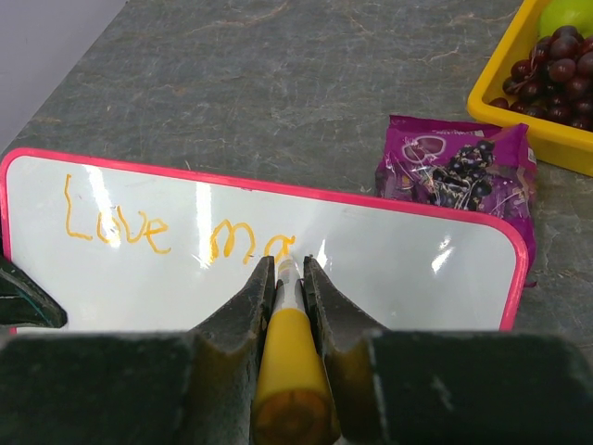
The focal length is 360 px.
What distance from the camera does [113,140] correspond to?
0.540 metres

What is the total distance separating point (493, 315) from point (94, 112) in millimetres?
623

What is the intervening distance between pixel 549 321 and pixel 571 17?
0.980 ft

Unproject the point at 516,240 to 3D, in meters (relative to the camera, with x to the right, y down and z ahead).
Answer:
(0.113, 0.009, 0.183)

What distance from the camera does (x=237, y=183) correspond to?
0.215 m

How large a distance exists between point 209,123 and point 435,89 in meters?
0.299

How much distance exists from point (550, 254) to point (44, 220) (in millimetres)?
424

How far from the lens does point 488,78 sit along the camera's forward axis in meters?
0.353

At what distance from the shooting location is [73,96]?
61.2 cm

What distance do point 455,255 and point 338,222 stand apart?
6.5 centimetres

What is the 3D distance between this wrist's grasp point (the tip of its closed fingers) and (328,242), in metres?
0.064

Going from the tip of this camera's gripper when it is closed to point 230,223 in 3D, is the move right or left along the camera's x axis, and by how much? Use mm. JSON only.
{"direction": "left", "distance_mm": 37}

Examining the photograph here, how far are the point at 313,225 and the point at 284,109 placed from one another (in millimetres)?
313

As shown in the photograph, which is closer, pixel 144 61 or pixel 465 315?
pixel 465 315

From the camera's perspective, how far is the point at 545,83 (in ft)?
1.186

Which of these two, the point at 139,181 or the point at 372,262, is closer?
the point at 372,262

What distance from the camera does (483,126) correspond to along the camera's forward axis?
343 mm

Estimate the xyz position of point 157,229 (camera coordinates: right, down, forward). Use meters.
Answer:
(-0.089, 0.004, 0.235)

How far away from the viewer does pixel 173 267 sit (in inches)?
9.40

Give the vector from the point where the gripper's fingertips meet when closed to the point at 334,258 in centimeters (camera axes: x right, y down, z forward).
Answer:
(2.5, 0.2, 6.1)

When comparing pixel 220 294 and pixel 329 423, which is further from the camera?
pixel 220 294

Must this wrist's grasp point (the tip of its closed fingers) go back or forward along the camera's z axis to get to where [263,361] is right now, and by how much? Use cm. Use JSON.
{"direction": "back", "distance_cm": 7.5}

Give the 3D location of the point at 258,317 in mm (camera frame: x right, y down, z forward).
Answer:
(-9, 23, 89)

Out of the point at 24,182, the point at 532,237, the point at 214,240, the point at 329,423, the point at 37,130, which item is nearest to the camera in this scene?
the point at 329,423

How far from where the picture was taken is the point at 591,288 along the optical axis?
0.313 meters

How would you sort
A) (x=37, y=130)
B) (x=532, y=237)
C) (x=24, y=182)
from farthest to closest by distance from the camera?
1. (x=37, y=130)
2. (x=532, y=237)
3. (x=24, y=182)

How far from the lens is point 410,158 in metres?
0.332
